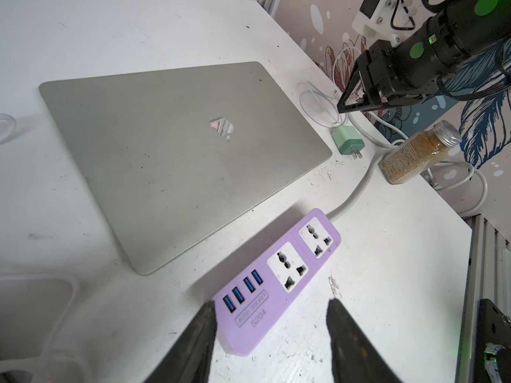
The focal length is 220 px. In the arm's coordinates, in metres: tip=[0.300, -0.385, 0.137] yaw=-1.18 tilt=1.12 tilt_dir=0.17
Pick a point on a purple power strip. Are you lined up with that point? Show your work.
Purple power strip: pixel (252, 301)
Where the gripper would land if lowered vertically: (221, 324)
Offset right in the image ≈ 0.024 m
Offset up in the image ≈ 0.016 m
Image right, in the arm's axes = (cos(yaw), sin(yaw)) = (cos(-1.18), sin(-1.18)) = (0.381, -0.925)
Image up, in the arm's axes = (-sin(yaw), cos(yaw)) = (0.925, 0.381)
Move = offset right × image right + offset up × image up = 0.024 × (0.381, -0.925) + 0.016 × (0.925, 0.381) = (0.024, -0.016) m
Goal = tip + move = (0.300, -0.385) + (0.024, -0.016) = (0.324, -0.401) m
Length of the move = √(0.024² + (-0.016)²) = 0.029 m
Lined up (within 0.02 m)? 0.029 ≥ 0.02, so no
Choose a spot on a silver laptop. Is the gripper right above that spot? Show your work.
Silver laptop: pixel (186, 142)
Where the gripper would land if lowered vertically: (221, 324)
Offset right in the image ≈ -0.058 m
Offset up in the image ≈ 0.168 m
Image right, in the arm's axes = (cos(yaw), sin(yaw)) = (cos(-1.18), sin(-1.18)) = (0.381, -0.925)
Image up, in the arm's axes = (-sin(yaw), cos(yaw)) = (0.925, 0.381)
Move = offset right × image right + offset up × image up = -0.058 × (0.381, -0.925) + 0.168 × (0.925, 0.381) = (0.133, 0.118) m
Goal = tip + move = (0.300, -0.385) + (0.133, 0.118) = (0.433, -0.267) m
Length of the move = √(0.133² + 0.118²) = 0.178 m
Lined up (within 0.02 m)? 0.178 ≥ 0.02, so no
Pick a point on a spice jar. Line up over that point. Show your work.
Spice jar: pixel (427, 146)
Where the gripper would land if lowered vertically: (221, 324)
Offset right in the image ≈ 0.286 m
Offset up in the image ≈ 0.228 m
Image right, in the arm's axes = (cos(yaw), sin(yaw)) = (cos(-1.18), sin(-1.18)) = (0.381, -0.925)
Image up, in the arm's axes = (-sin(yaw), cos(yaw)) = (0.925, 0.381)
Move = offset right × image right + offset up × image up = 0.286 × (0.381, -0.925) + 0.228 × (0.925, 0.381) = (0.320, -0.178) m
Goal = tip + move = (0.300, -0.385) + (0.320, -0.178) = (0.620, -0.563) m
Length of the move = √(0.320² + (-0.178)²) = 0.366 m
Already lined up (within 0.02 m)? 0.366 ≥ 0.02, so no
